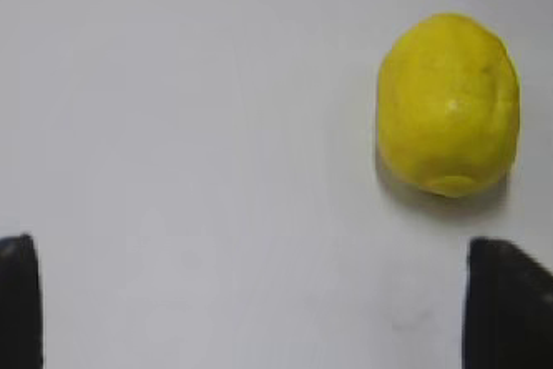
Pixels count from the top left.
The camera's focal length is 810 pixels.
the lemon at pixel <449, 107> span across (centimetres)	6.1
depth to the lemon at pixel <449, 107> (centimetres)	33.8
